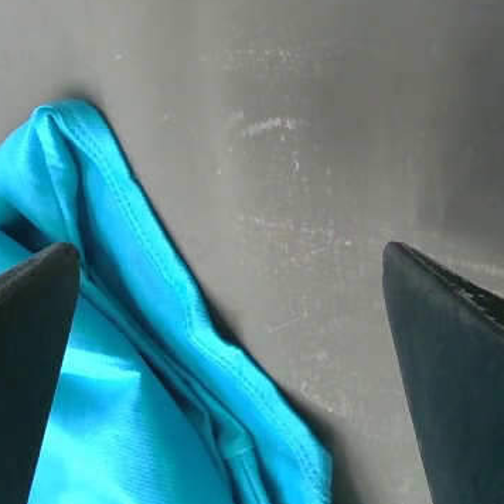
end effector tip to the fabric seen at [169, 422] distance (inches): 4
